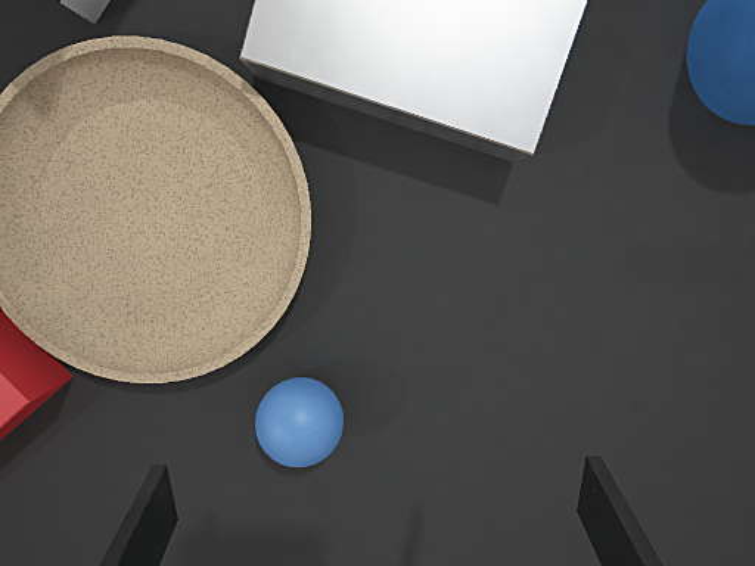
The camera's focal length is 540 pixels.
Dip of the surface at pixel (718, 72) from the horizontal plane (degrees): 90°
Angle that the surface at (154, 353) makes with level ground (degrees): 39°
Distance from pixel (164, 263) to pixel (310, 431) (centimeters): 11.2 centimetres
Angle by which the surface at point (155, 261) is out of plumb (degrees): 90°
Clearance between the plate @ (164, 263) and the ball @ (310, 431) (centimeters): 2.2 centimetres
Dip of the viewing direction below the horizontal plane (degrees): 81°
